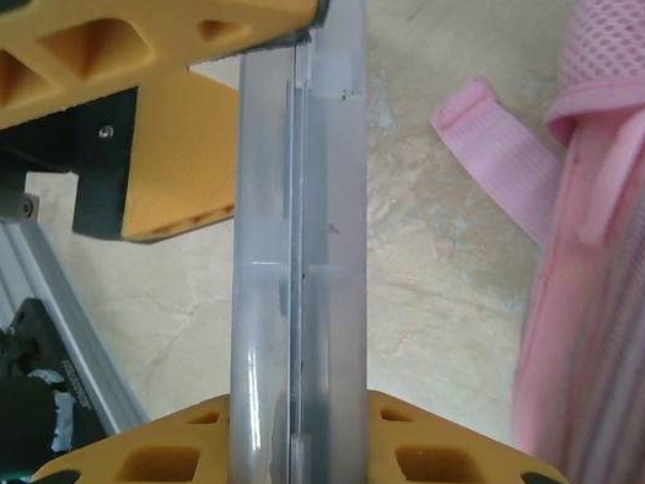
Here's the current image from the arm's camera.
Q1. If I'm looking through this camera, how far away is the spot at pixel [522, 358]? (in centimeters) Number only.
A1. 15

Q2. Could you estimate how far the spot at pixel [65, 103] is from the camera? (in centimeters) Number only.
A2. 6

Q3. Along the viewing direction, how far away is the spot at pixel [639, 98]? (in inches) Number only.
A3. 5

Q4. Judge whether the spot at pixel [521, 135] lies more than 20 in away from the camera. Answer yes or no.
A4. No.

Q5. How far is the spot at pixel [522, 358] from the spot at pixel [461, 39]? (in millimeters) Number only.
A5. 142

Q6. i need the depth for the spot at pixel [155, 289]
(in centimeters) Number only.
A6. 30

